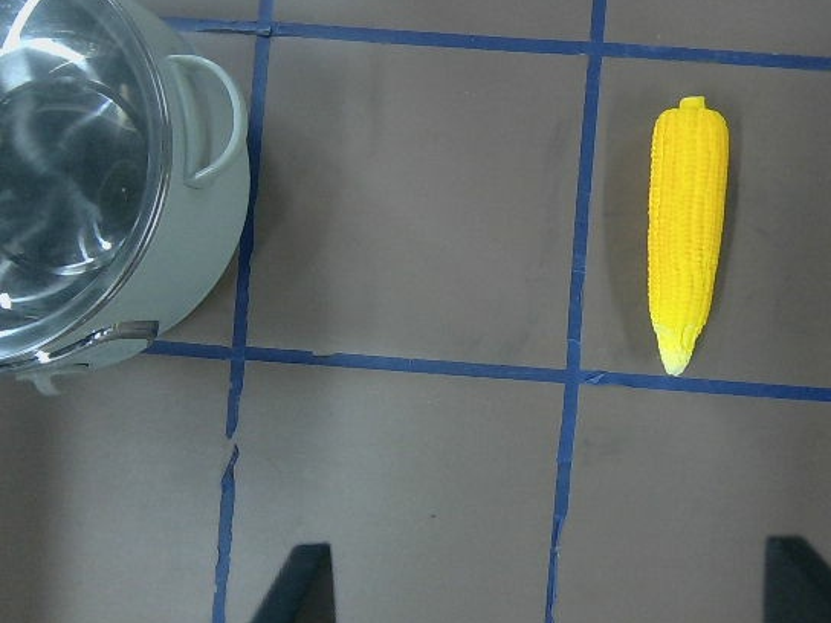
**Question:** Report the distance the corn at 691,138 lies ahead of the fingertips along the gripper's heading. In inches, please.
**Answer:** 12.9

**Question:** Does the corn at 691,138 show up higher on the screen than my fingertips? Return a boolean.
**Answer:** true

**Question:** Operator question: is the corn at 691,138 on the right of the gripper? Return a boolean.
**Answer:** true

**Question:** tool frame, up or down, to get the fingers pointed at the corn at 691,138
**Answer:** up

